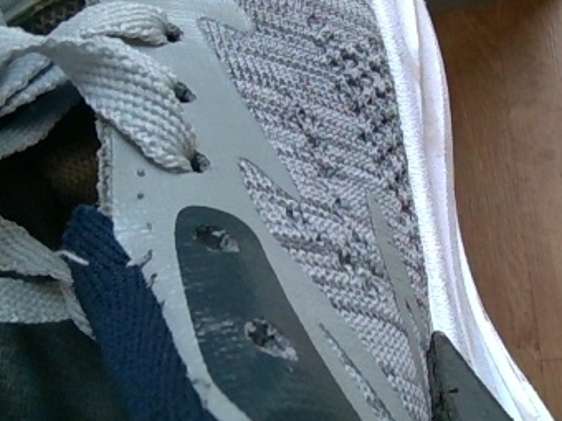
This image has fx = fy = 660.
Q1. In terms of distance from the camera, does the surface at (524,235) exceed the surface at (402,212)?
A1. Yep

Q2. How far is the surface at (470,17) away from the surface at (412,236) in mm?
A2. About 533mm, straight-line.

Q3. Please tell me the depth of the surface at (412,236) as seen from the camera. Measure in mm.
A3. It's about 98mm away.

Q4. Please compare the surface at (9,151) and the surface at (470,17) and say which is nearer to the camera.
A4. The surface at (9,151).

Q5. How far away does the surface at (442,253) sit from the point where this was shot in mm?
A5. It's roughly 109mm from the lens.

